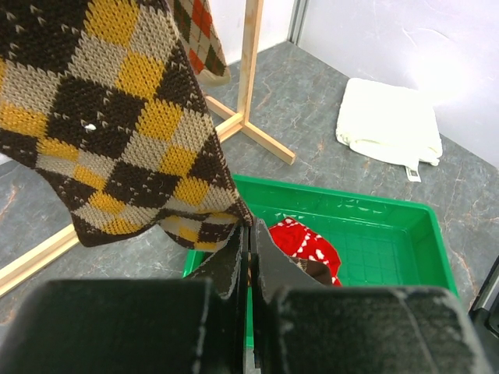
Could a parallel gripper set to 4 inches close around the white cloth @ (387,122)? no
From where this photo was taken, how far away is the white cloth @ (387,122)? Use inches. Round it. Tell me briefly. 26 inches, roughly.
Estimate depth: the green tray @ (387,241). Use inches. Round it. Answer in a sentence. It's about 20 inches away.
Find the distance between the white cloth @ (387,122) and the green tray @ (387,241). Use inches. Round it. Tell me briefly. roughly 11 inches
